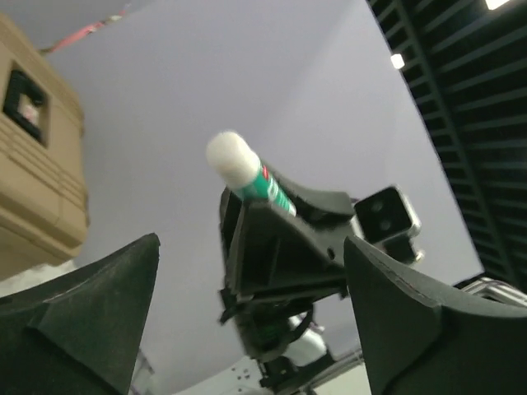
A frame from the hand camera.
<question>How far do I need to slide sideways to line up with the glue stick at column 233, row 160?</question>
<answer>0.3 in left</answer>
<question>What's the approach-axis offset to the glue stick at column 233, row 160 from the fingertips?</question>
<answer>Roughly 0.7 in</answer>
